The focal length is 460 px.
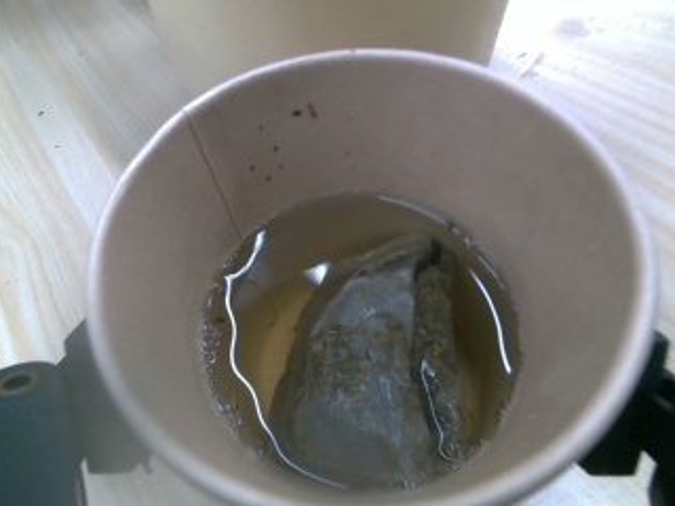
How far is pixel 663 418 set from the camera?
0.224 feet

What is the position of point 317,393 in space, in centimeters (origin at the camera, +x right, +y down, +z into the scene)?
(-0.4, 2.6, 8.4)

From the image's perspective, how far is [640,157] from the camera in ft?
0.554

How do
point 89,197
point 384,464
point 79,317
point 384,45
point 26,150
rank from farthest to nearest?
point 26,150 → point 89,197 → point 79,317 → point 384,45 → point 384,464

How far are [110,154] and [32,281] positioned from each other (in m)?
0.066

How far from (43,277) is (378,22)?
145 millimetres

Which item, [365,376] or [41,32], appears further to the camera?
[41,32]

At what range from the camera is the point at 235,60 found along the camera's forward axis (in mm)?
143

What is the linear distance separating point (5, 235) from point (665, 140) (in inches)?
9.99

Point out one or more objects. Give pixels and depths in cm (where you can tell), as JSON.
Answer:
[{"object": "soaked grey tea bag", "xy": [370, 370], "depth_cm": 8.5}, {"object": "brown paper cup", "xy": [370, 262]}]

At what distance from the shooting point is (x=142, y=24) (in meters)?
0.257

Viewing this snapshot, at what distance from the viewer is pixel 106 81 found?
22.9 centimetres

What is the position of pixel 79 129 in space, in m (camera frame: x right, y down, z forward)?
(-0.123, -0.059, 0.208)

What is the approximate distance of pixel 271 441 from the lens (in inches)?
3.30

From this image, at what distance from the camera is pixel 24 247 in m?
0.171

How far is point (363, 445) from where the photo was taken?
0.262 ft

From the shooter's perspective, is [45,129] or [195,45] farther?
[45,129]

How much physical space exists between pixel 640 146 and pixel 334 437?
0.517ft
